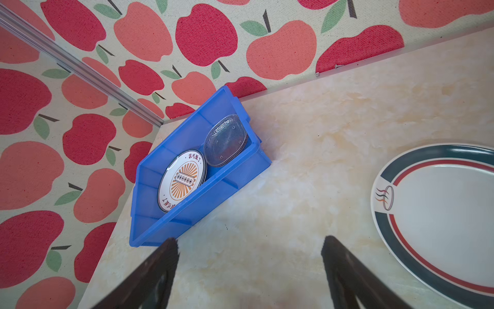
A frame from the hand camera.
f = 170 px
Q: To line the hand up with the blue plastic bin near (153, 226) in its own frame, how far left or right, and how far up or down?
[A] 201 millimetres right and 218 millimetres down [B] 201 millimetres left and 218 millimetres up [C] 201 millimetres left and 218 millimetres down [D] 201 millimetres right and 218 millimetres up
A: C
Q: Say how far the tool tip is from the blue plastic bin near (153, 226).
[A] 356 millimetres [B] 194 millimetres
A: A
